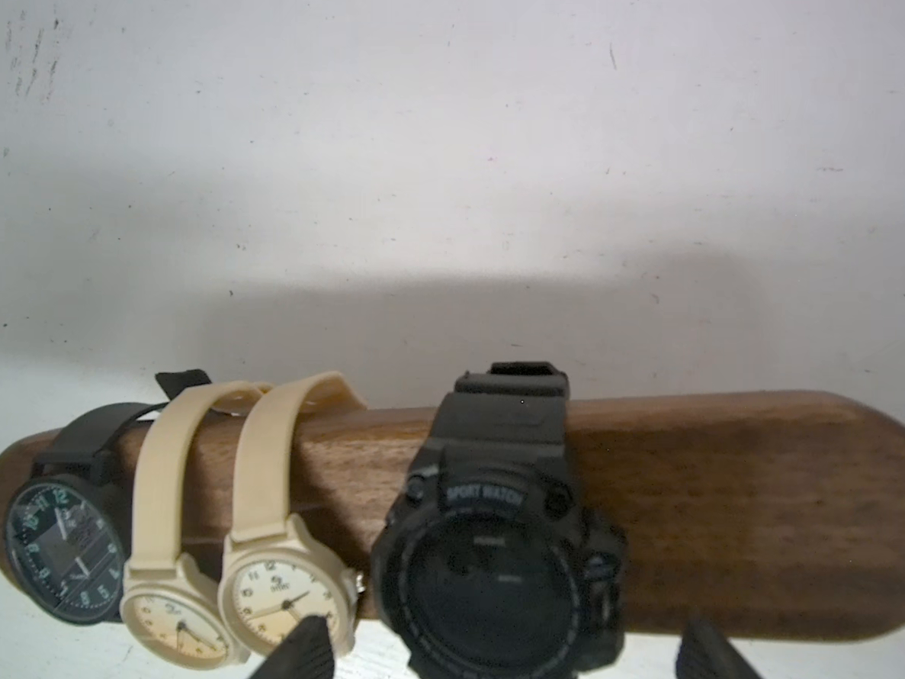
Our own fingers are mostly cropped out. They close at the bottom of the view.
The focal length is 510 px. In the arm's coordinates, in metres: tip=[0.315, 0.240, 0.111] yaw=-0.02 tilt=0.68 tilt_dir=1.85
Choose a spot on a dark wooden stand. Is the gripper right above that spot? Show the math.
Dark wooden stand: pixel (749, 519)
Spot straight below the gripper: (513, 627)
Error right in the picture ≈ 0.049 m
Error up in the picture ≈ 0.021 m
Picture right, in the arm's axes = (cos(yaw), sin(yaw)) = (cos(-0.02), sin(-0.02)) = (1.000, -0.020)
Picture up, in the arm's axes = (-sin(yaw), cos(yaw)) = (0.020, 1.000)
Move = error right × picture right + error up × picture up = 0.049 × (1.000, -0.020) + 0.021 × (0.020, 1.000) = (0.049, 0.020) m
Target = tip + move = (0.315, 0.240) + (0.049, 0.020) = (0.364, 0.260) m
Length of the move = √(0.049² + 0.020²) = 0.053 m
Lined up (within 0.02 m)? 0.053 ≥ 0.02, so no
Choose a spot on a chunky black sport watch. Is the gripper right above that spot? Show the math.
Chunky black sport watch: pixel (492, 588)
Spot straight below the gripper: (513, 627)
Error right in the picture ≈ -0.004 m
Error up in the picture ≈ 0.008 m
Picture right, in the arm's axes = (cos(yaw), sin(yaw)) = (cos(-0.02), sin(-0.02)) = (1.000, -0.020)
Picture up, in the arm's axes = (-sin(yaw), cos(yaw)) = (0.020, 1.000)
Move = error right × picture right + error up × picture up = -0.004 × (1.000, -0.020) + 0.008 × (0.020, 1.000) = (-0.004, 0.008) m
Target = tip + move = (0.315, 0.240) + (-0.004, 0.008) = (0.311, 0.248) m
Length of the move = √((-0.004)² + 0.008²) = 0.009 m
Lined up (within 0.02 m)? 0.009 < 0.02, so yes
